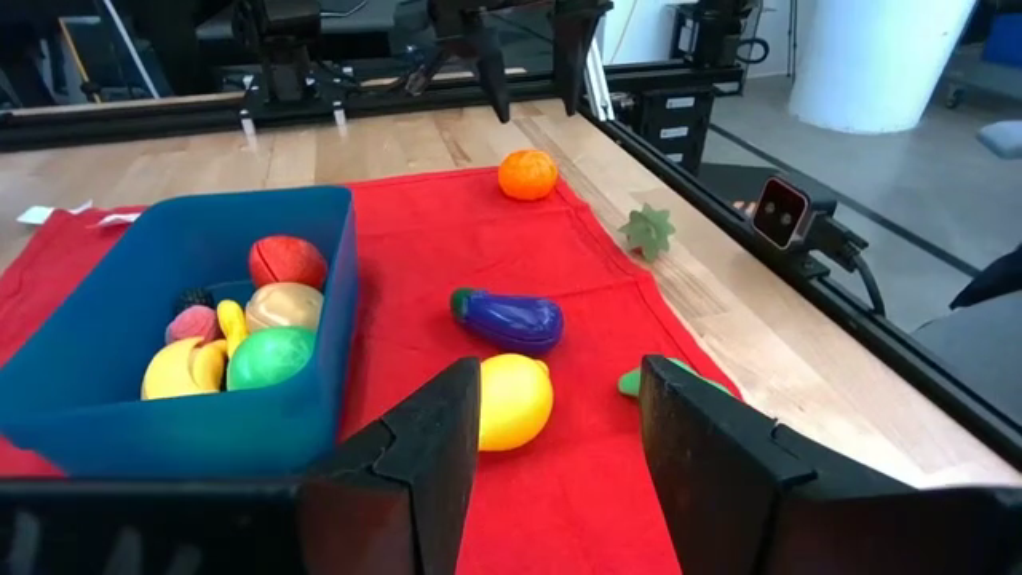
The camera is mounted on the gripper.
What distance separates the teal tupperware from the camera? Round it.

Approximately 21 centimeters

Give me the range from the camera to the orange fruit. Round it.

Approximately 45 centimeters

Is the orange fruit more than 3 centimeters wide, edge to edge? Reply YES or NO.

YES

